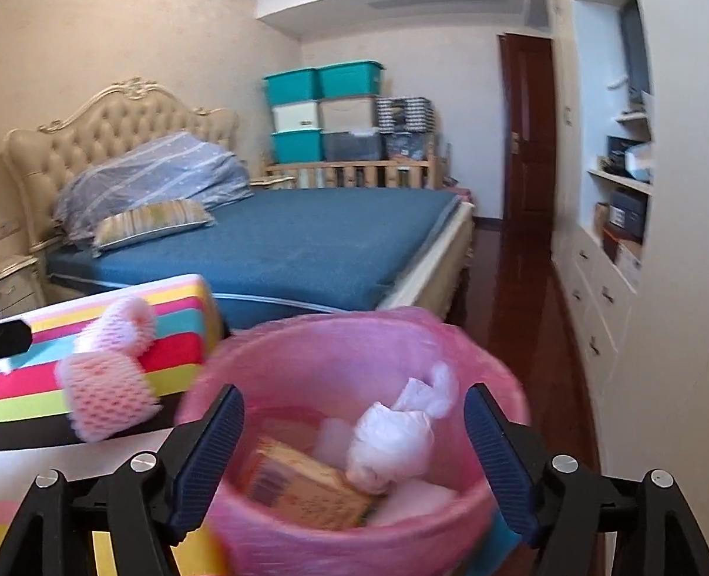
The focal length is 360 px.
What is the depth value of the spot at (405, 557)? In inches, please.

Approx. 5.2 inches.

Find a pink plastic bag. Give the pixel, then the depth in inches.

(350, 534), 5.2 inches

